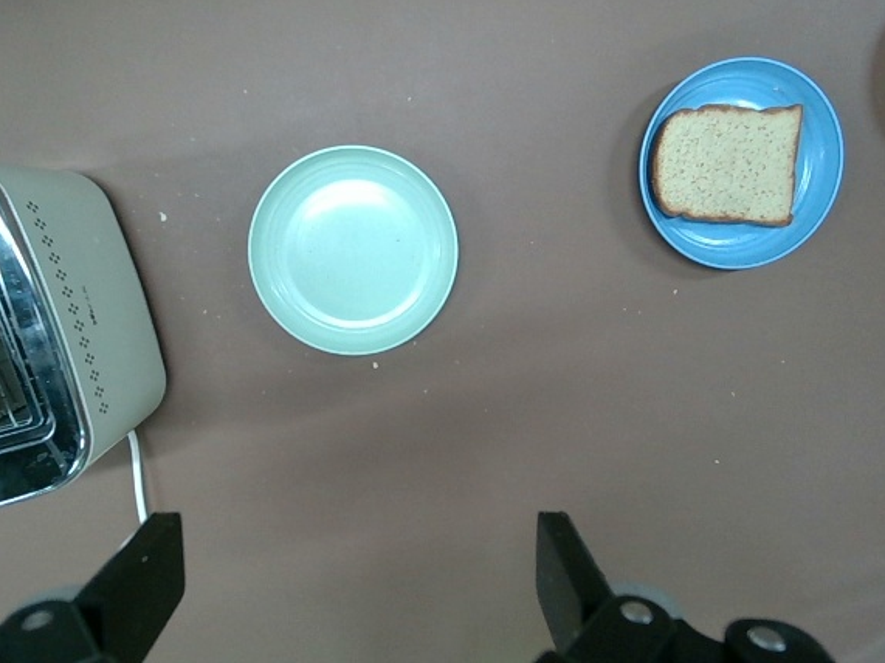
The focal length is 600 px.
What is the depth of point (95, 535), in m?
0.626
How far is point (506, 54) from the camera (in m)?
0.568
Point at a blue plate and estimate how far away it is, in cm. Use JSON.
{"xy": [747, 82], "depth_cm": 56.7}
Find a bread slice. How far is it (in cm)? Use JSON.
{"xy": [724, 158], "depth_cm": 56.0}
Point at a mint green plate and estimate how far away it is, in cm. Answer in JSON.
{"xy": [352, 248], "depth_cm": 58.4}
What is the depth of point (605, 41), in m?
0.568
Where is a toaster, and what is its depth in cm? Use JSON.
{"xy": [17, 268], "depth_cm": 40.8}
